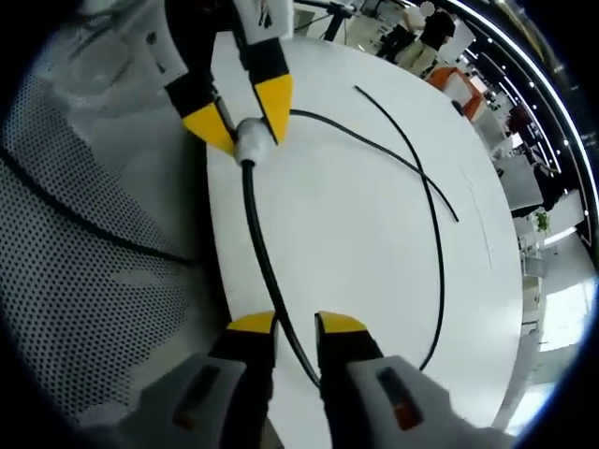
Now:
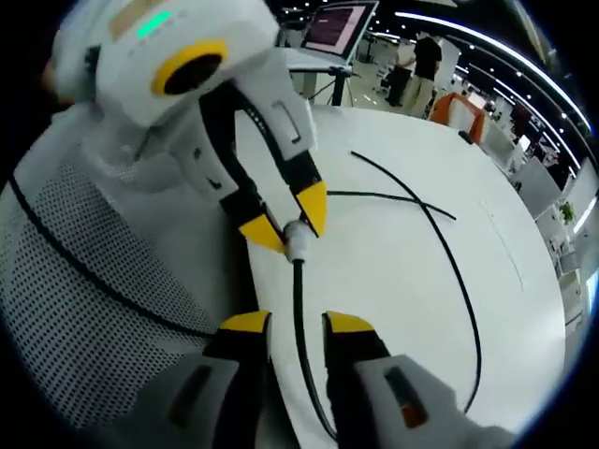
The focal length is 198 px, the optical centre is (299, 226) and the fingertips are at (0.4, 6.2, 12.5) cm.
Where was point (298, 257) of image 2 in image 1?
[247, 158]
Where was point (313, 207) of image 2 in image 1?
[273, 101]
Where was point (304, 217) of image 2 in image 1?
[264, 118]
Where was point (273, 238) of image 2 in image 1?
[221, 134]
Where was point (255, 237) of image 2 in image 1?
[202, 133]
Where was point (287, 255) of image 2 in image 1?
[236, 157]
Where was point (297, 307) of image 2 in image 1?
[251, 217]
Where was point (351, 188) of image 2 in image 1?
[329, 115]
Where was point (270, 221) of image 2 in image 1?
[222, 115]
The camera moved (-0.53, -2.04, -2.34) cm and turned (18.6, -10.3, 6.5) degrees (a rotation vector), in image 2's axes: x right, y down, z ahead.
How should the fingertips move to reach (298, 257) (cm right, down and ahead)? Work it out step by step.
Same point in image 1: (247, 158)
Lens distortion: too large to triangulate
Depth by eye: about 13.3 cm
Right of the camera = (x - centre x) * depth / focal length = (298 - 299) * 13.3 / 198 = -0.1 cm
Down from the camera = (y - centre y) * depth / focal length = (257 - 226) * 13.3 / 198 = 2.1 cm
From the fingertips = (right, down, depth) - fingertips = (-0.1, 2.1, 13.3) - (0.4, 6.2, 12.5) = (-0.5, -4.1, 0.8) cm
Between the fingers? no
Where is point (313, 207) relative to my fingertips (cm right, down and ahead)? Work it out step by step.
Same point in image 1: (273, 101)
Lens distortion: too large to triangulate
Depth by eye: about 13.2 cm
Right of the camera = (x - centre x) * depth / focal length = (313 - 299) * 13.2 / 198 = 0.9 cm
Down from the camera = (y - centre y) * depth / focal length = (207 - 226) * 13.2 / 198 = -1.3 cm
From the fingertips = (right, down, depth) - fingertips = (0.9, -1.3, 13.2) - (0.4, 6.2, 12.5) = (0.5, -7.5, 0.7) cm
Between the fingers? no
